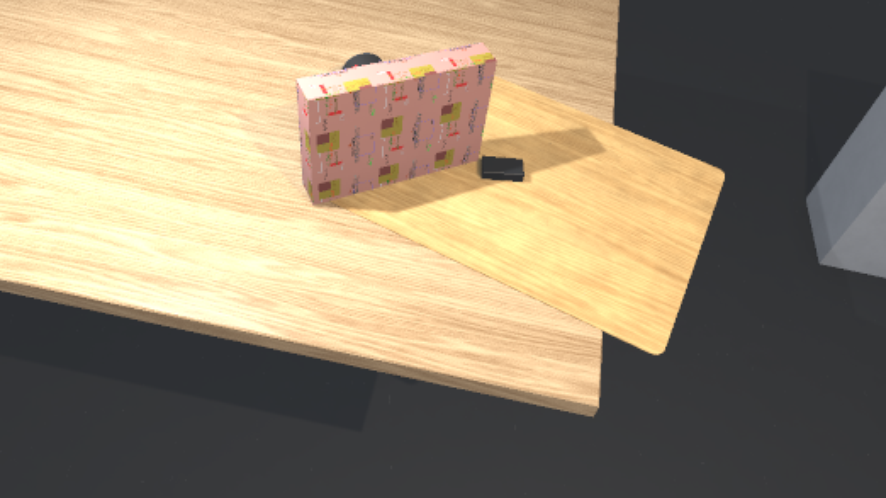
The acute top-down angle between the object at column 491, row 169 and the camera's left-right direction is 0 degrees.
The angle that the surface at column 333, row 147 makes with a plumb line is 0 degrees.
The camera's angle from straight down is 39 degrees.
